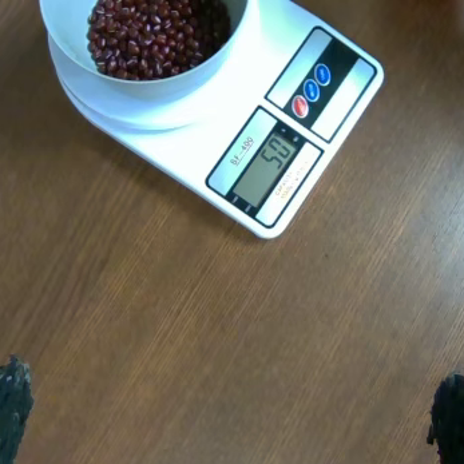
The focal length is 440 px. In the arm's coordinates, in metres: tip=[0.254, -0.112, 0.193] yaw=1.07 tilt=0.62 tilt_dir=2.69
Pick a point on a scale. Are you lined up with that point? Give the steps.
Scale: pixel (293, 147)
Going straight down, the gripper lands at: (246, 339)
Gap right in the picture ≈ 0.031 m
Gap up in the picture ≈ 0.130 m
Picture right, in the arm's axes = (cos(yaw), sin(yaw)) = (cos(1.07), sin(1.07)) = (0.480, 0.877)
Picture up, in the arm's axes = (-sin(yaw), cos(yaw)) = (-0.877, 0.480)
Move = gap right × picture right + gap up × picture up = 0.031 × (0.480, 0.877) + 0.130 × (-0.877, 0.480) = (-0.099, 0.090) m
Target = tip + move = (0.254, -0.112) + (-0.099, 0.090) = (0.155, -0.022) m
Length of the move = √((-0.099)² + 0.090²) = 0.134 m
Lined up (within 0.02 m)? 0.134 ≥ 0.02, so no
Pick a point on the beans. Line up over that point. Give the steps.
Beans: pixel (155, 31)
Going straight down, the gripper lands at: (246, 339)
Gap right in the picture ≈ -0.060 m
Gap up in the picture ≈ 0.194 m
Picture right, in the arm's axes = (cos(yaw), sin(yaw)) = (cos(1.07), sin(1.07)) = (0.480, 0.877)
Picture up, in the arm's axes = (-sin(yaw), cos(yaw)) = (-0.877, 0.480)
Move = gap right × picture right + gap up × picture up = -0.060 × (0.480, 0.877) + 0.194 × (-0.877, 0.480) = (-0.199, 0.040) m
Target = tip + move = (0.254, -0.112) + (-0.199, 0.040) = (0.055, -0.072) m
Length of the move = √((-0.199)² + 0.040²) = 0.203 m
Already lined up (within 0.02 m)? 0.203 ≥ 0.02, so no
